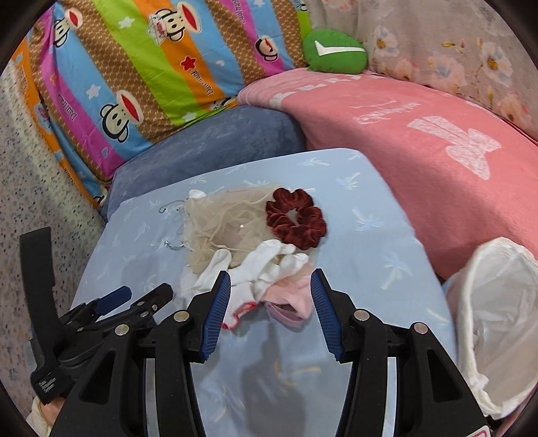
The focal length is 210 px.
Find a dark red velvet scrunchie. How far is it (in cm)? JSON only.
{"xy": [303, 234], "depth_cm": 23.7}
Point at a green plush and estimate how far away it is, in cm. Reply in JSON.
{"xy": [329, 60], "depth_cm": 79.8}
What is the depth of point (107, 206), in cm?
73.9
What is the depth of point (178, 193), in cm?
43.5
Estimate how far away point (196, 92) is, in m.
0.734
